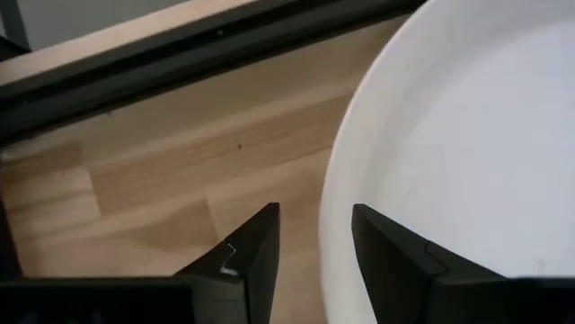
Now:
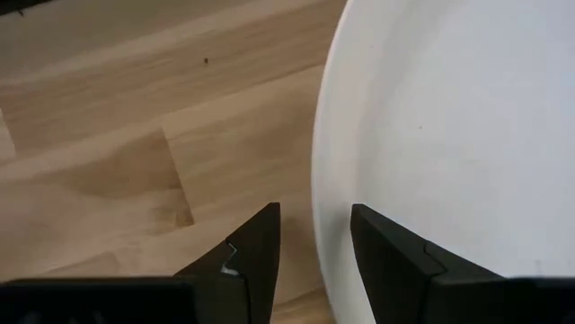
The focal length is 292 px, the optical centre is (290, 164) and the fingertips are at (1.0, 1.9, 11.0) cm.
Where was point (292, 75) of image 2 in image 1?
[305, 157]
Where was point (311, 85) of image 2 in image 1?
[320, 164]
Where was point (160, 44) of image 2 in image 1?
[206, 133]
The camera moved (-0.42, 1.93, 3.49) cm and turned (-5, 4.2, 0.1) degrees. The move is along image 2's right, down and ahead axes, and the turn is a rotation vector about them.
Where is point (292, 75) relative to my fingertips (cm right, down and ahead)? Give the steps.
Same point in image 1: (305, 157)
Lens distortion: small
With the camera's turn undone = (305, 157) rotated by (5, -4.2, -0.1) degrees = (284, 131)
Shift in y = 131 − 75 = 56 px
Pixels from centre = 131 − 164 = -33 px
Depth = (focal length × move down − pixels from centre × move ahead) / shift = (292 × 1.93 − (-33) × 3.49) / 56 = (563.56 − (-115.17)) / 56 = 678.73 / 56 = 12.1 cm
Right of the camera = (x − centre x) × depth / focal length = (292 − 290) × 12.1 / 292 = 0.1 cm
Down from the camera = (y − centre y) × depth / focal length = (75 − 164) × 12.1 / 292 = -3.7 cm
From the fingertips = (right, down, depth) − fingertips = (0.1, -3.7, 12.1) − (1.0, 1.9, 11.0) = (-0.9, -5.6, 1.1) cm
Between the fingers? no
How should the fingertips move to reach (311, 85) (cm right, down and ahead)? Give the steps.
Same point in image 1: (320, 164)
Lens distortion: small
With the camera's turn undone = (320, 164) rotated by (5, -4.2, -0.1) degrees = (299, 138)
Shift in y = 138 − 85 = 53 px
Pixels from centre = 138 − 164 = -26 px
Depth = (focal length × move down − pixels from centre × move ahead) / shift = (292 × 1.93 − (-26) × 3.49) / 53 = (563.56 − (-90.74)) / 53 = 654.3 / 53 = 12.3 cm
Right of the camera = (x − centre x) × depth / focal length = (311 − 290) × 12.3 / 292 = 0.9 cm
Down from the camera = (y − centre y) × depth / focal length = (85 − 164) × 12.3 / 292 = -3.3 cm
From the fingertips = (right, down, depth) − fingertips = (0.9, -3.3, 12.3) − (1.0, 1.9, 11.0) = (-0.1, -5.2, 1.3) cm
Between the fingers? no
